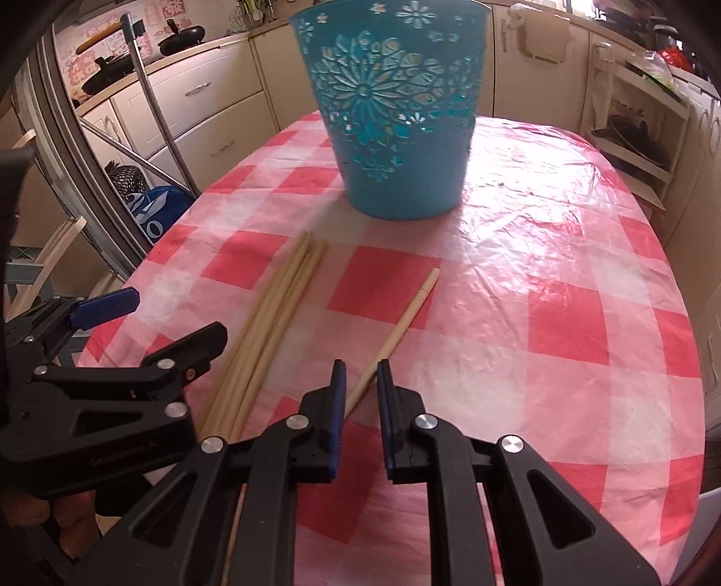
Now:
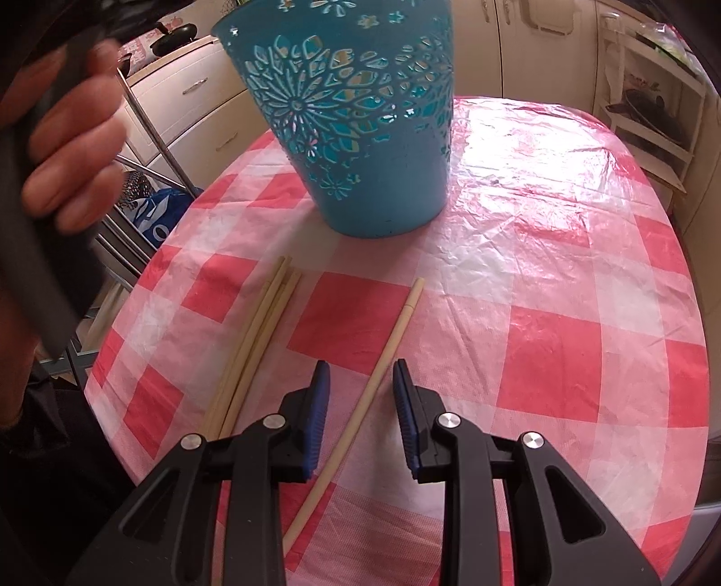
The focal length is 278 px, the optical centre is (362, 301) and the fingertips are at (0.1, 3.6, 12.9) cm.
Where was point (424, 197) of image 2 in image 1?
[450, 187]
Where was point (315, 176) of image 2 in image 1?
[360, 157]
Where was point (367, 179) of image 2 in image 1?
[409, 163]
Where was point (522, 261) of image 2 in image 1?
[530, 243]
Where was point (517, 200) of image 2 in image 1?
[521, 199]
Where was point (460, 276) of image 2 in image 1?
[482, 252]
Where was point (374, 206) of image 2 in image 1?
[409, 189]
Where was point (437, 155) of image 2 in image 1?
[463, 152]
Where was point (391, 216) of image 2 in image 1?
[423, 200]
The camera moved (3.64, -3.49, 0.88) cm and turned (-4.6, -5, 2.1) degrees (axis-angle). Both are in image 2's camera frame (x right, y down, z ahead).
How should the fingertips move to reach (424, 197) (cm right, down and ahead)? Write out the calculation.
Same point in image 1: (450, 187)
Lens distortion: too large to triangulate
Depth by eye: about 15.9 cm
Right of the camera: about 3.8 cm
Down from the camera: about -6.4 cm
Offset = (right, down, depth) - fingertips = (3.8, -6.4, 15.9) - (0.1, 3.6, 12.9) = (3.7, -10.0, 3.0) cm
Between the fingers? no
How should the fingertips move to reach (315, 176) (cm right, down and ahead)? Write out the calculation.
Same point in image 1: (360, 157)
Lens distortion: large, but it mostly cancels out here
With the camera's turn undone = (360, 157) rotated by (4.6, 5, -2.1) degrees = (379, 127)
Shift in x = 379 - 315 = 64 px
Pixels from centre = 379 - 362 = 17 px
Depth = (focal length * move right - pixels from centre * move ahead) / shift = (278 * 3.64 - 17 * 0.88) / 64 = (1011.92 - 14.96) / 64 = 996.96 / 64 = 15.6 cm
Right of the camera: about -2.8 cm
Down from the camera: about -7.6 cm
Offset = (right, down, depth) - fingertips = (-2.8, -7.6, 15.6) - (0.1, 3.6, 12.9) = (-2.9, -11.2, 2.7) cm
Between the fingers? no
